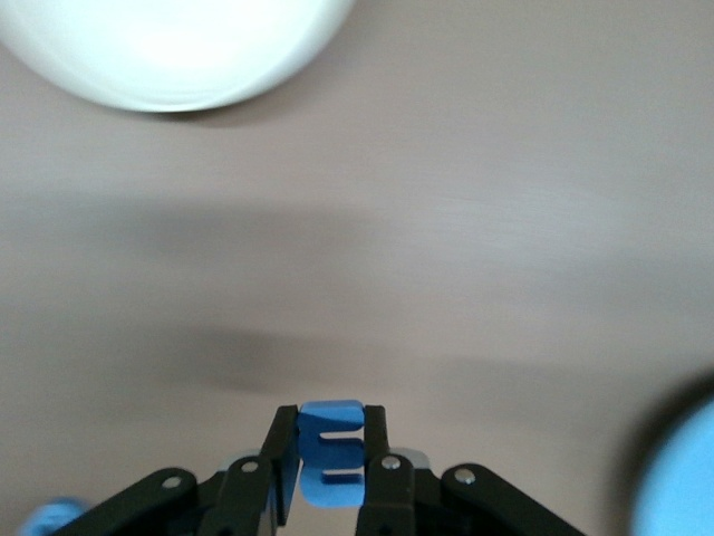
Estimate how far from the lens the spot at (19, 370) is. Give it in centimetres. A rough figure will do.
26 centimetres.
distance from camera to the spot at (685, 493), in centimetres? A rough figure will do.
27 centimetres.
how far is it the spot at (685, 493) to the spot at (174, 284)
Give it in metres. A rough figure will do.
0.34 metres.
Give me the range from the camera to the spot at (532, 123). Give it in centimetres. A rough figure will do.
25 centimetres.
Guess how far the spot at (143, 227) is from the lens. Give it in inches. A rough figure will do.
10 inches.
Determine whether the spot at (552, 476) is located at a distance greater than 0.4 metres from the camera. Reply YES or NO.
NO.
